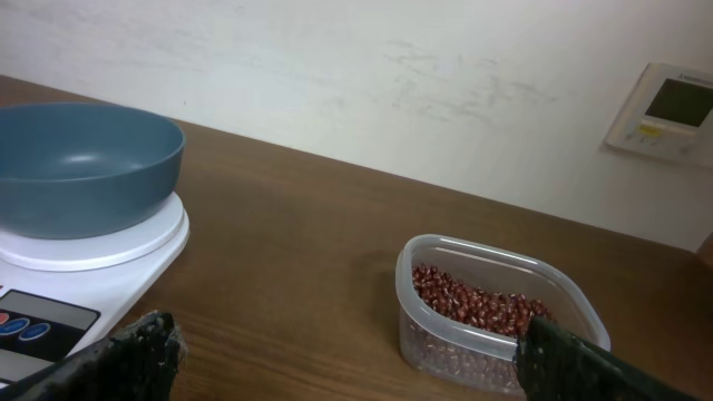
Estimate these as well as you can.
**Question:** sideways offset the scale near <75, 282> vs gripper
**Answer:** Best guess: 20.9 centimetres to the left.

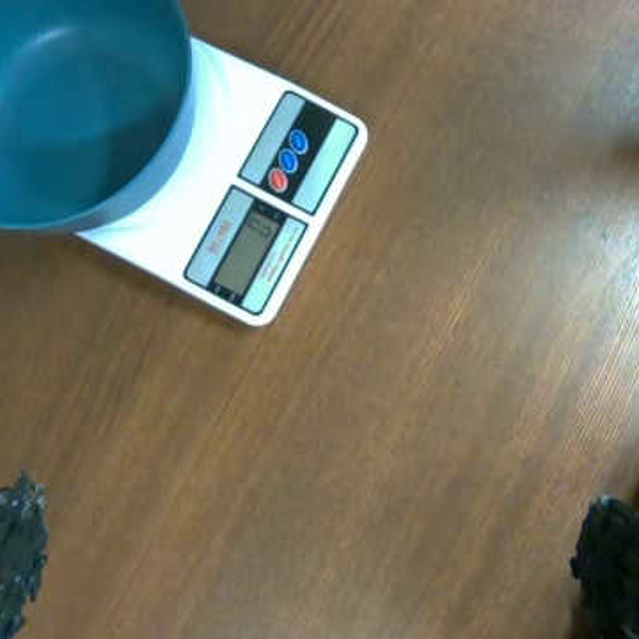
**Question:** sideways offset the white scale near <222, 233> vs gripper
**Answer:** Best guess: 6.2 centimetres to the left.

